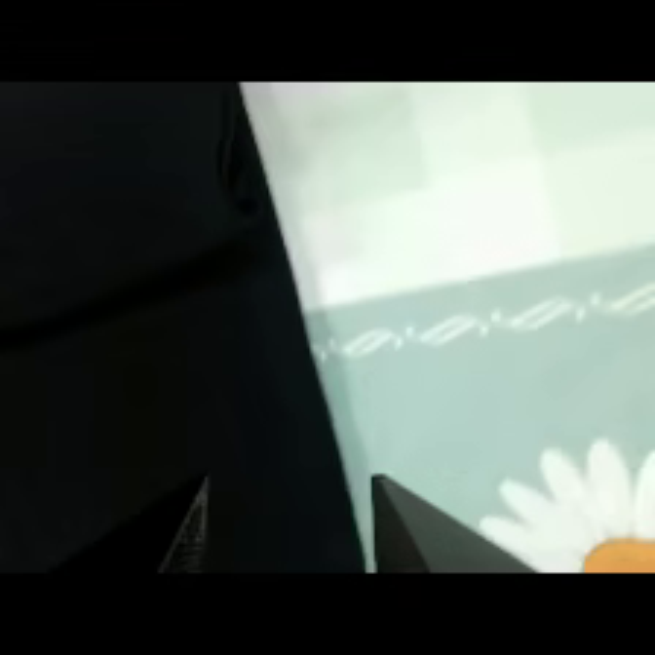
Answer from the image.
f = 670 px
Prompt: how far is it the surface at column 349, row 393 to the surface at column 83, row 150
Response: approx. 6.3 inches

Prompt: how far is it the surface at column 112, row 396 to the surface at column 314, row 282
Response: approx. 4.1 inches

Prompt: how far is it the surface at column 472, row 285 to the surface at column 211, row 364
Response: approx. 4.5 inches

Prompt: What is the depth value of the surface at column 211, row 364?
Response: approx. 11.6 inches

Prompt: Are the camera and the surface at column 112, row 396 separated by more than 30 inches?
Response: no

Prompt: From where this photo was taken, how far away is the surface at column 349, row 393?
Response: approx. 12.4 inches

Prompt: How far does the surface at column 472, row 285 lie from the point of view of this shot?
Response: approx. 10.9 inches

